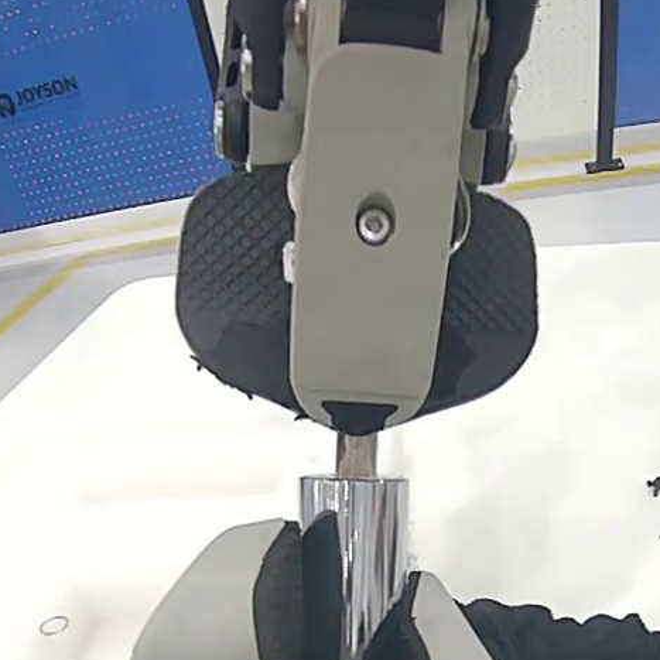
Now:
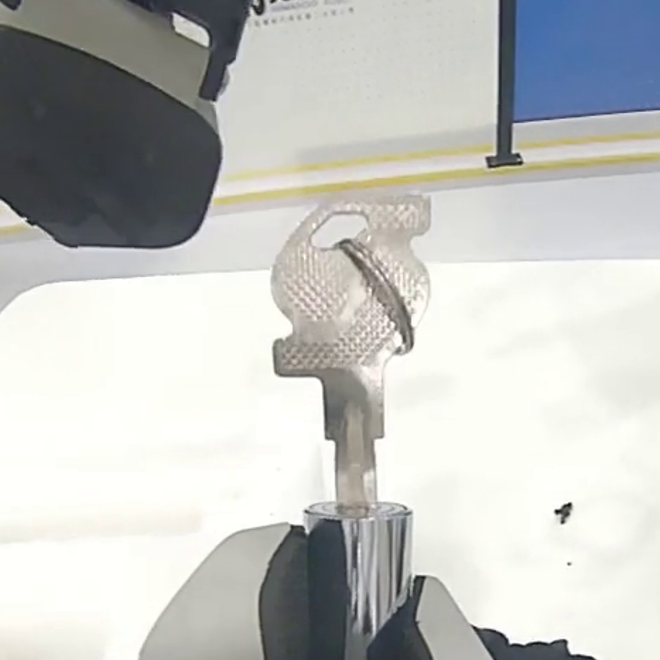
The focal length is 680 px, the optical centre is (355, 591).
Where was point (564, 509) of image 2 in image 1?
[658, 481]
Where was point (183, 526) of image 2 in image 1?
[258, 489]
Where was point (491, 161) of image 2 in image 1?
[590, 167]
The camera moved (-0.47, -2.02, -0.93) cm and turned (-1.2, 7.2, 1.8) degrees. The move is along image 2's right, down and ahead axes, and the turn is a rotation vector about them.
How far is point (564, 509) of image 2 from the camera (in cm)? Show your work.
Same point in image 1: (658, 481)
Lens distortion: small
Without the rotation = (658, 481) rotated by (1.2, -7.2, -1.8) degrees = (558, 464)
Disparity in y = 464 - 509 = -45 px
Pixels from centre = 464 - 591 = -127 px
Depth = (focal length * move down - pixels from centre * move ahead) / disparity = (680 * (-2.02) - (-127) * (-0.93)) / (-45) = (-1373.6 - 118.11) / (-45) = -1491.71 / (-45) = 33.1 cm
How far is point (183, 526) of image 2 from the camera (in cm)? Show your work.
Same point in image 1: (258, 489)
Lens distortion: small
Without the rotation = (258, 489) rotated by (1.2, -7.2, -1.8) degrees = (165, 476)
Disparity in y = 476 - 526 = -50 px
Pixels from centre = 476 - 591 = -115 px
Depth = (focal length * move down - pixels from centre * move ahead) / disparity = (680 * (-2.02) - (-115) * (-0.93)) / (-50) = (-1373.6 - 106.95) / (-50) = -1480.55 / (-50) = 29.6 cm
